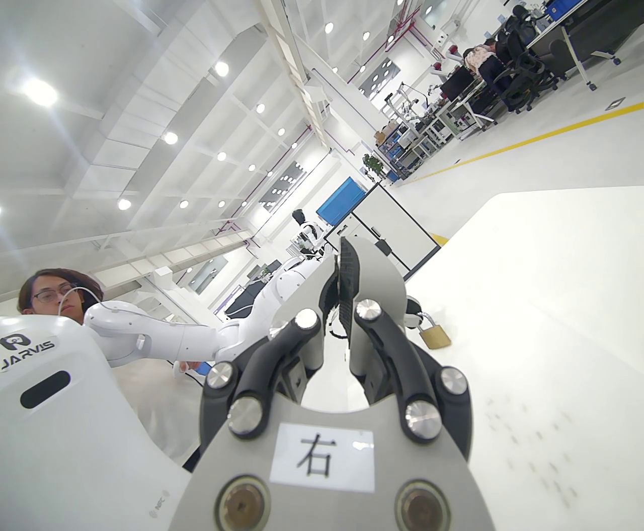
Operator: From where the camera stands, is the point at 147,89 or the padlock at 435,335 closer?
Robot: The padlock at 435,335, by the look of it.
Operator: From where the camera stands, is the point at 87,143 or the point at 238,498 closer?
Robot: The point at 238,498, by the look of it.
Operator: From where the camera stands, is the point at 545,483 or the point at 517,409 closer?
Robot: The point at 545,483, by the look of it.
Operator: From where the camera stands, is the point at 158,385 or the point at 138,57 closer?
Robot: The point at 158,385, by the look of it.
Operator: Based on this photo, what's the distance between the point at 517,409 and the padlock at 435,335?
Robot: ~16.4 centimetres
